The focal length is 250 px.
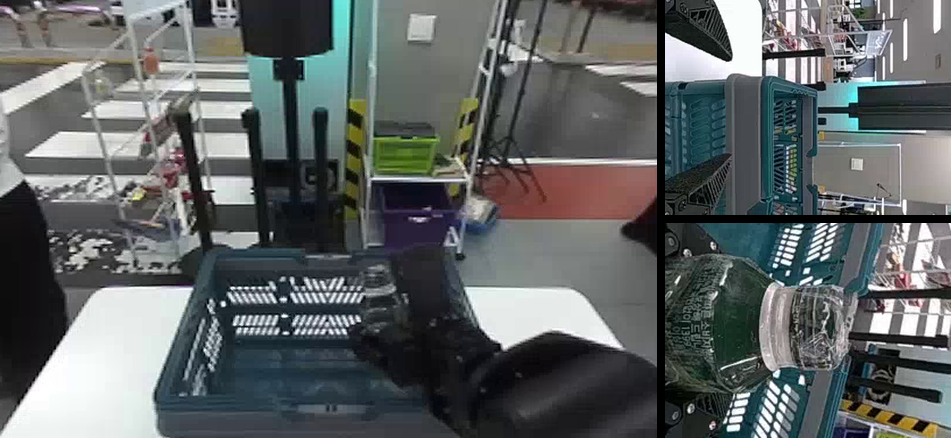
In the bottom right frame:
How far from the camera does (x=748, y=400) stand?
0.39 metres

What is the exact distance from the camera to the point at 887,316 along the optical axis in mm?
2503

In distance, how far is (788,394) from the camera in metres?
0.35

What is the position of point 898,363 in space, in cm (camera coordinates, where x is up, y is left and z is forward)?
(-16.8, -46.1, 122.4)

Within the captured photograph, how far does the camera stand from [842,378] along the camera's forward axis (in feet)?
0.99

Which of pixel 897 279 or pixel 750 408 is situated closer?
pixel 750 408

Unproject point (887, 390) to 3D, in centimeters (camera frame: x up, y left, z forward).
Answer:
(-37.2, -48.8, 148.5)

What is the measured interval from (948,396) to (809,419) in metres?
1.77

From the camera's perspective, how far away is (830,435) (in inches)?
11.50

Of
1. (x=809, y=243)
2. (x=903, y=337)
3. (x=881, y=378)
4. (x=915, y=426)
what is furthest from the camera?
(x=881, y=378)

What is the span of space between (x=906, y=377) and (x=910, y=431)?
419mm

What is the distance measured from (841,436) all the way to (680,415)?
60.05 inches

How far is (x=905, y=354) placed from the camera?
1993mm

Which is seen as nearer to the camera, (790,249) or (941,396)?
(790,249)

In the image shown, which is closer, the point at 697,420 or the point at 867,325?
the point at 697,420

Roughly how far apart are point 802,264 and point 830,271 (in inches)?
2.50

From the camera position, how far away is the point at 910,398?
1.87 metres

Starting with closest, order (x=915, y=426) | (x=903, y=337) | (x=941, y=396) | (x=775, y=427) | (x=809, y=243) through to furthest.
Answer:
(x=775, y=427), (x=809, y=243), (x=941, y=396), (x=903, y=337), (x=915, y=426)

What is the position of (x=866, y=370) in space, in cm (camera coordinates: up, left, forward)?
(-34.0, -50.2, 207.8)

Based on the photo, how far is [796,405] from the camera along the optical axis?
333 mm

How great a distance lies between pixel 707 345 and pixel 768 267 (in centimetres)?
38.9

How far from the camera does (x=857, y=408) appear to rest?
82.47 inches

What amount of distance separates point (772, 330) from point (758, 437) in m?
0.28
